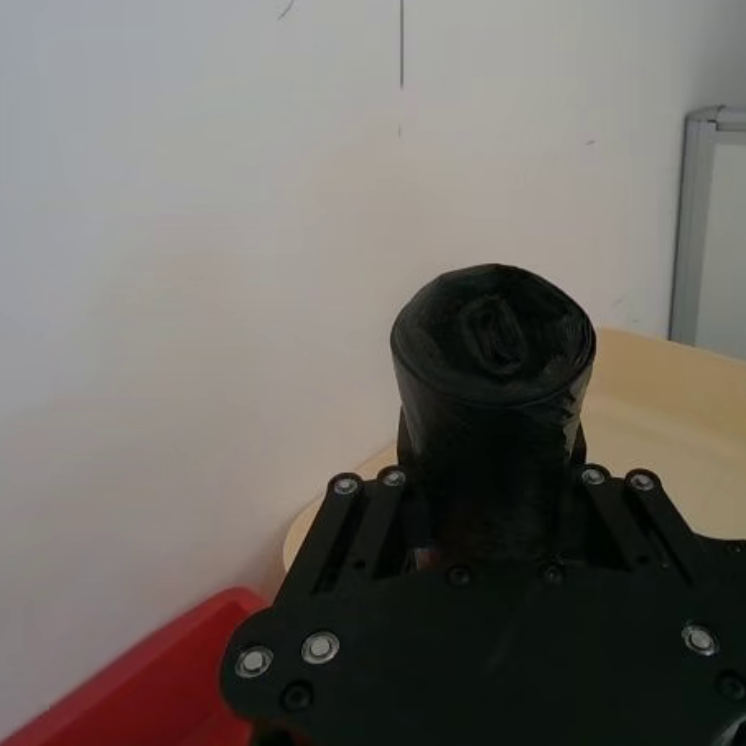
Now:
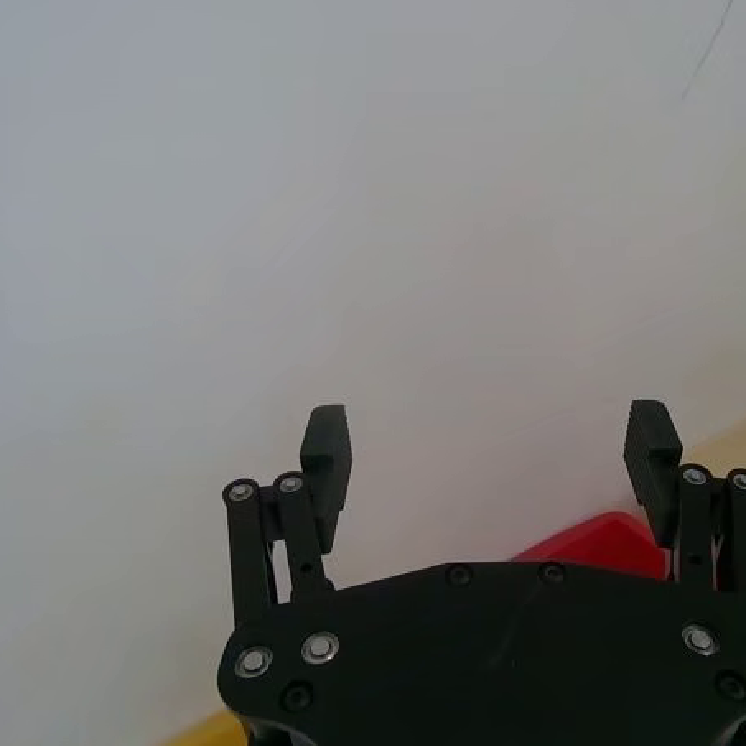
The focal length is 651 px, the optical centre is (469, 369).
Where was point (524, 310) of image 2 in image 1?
[45, 311]
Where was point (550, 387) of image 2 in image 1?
[111, 425]
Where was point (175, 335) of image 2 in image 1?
out of view
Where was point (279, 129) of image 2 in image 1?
out of view
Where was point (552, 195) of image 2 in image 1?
[86, 123]
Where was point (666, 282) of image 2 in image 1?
[299, 263]
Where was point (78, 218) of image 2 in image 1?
out of view
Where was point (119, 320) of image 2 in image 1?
out of view
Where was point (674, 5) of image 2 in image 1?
out of view
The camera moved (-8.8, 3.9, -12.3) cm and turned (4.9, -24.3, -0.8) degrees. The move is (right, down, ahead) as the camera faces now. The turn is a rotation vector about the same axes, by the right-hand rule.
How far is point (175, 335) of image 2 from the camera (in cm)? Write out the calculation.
Same point in image 1: out of view, so can't triangulate
Depth ≈ 33.0 cm
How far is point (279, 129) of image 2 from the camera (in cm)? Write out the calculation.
Same point in image 1: out of view, so can't triangulate
Depth ≈ 34.1 cm
